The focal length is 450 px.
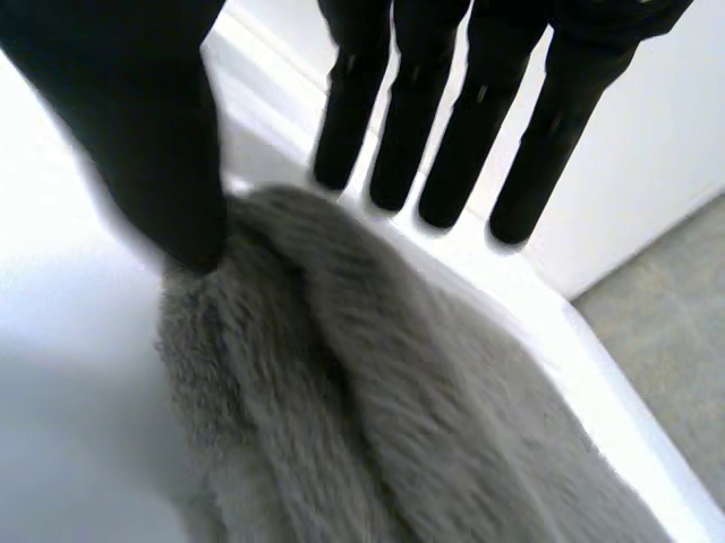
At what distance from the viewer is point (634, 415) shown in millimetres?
560

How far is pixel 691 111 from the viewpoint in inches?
25.44

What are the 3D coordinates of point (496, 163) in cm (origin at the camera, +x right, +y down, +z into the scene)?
(21.1, -16.0, 68.2)

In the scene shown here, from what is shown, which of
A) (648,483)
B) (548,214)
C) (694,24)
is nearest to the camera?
(648,483)

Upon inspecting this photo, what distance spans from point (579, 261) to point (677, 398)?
258 millimetres

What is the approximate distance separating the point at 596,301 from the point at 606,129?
0.320 m

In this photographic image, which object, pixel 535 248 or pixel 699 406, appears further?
pixel 535 248

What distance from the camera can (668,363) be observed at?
674 mm

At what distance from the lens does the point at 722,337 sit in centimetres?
63.7

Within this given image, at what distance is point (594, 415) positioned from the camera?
0.422 metres

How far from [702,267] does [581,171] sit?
25.1 centimetres

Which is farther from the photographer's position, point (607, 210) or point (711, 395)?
point (607, 210)

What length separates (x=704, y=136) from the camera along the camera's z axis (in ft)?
2.198

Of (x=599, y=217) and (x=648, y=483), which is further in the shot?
(x=599, y=217)

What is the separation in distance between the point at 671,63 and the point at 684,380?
0.450 m

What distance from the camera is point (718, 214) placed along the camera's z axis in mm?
724

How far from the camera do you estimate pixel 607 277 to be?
815mm

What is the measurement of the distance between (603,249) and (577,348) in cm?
26.9

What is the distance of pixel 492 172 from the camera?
27.10 inches

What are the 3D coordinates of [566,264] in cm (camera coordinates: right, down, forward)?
(36.9, -0.6, 78.7)

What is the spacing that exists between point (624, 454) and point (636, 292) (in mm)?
449

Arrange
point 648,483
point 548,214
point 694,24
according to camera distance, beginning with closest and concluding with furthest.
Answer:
point 648,483, point 694,24, point 548,214

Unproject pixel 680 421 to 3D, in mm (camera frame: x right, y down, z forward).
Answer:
(456, 218, 626)
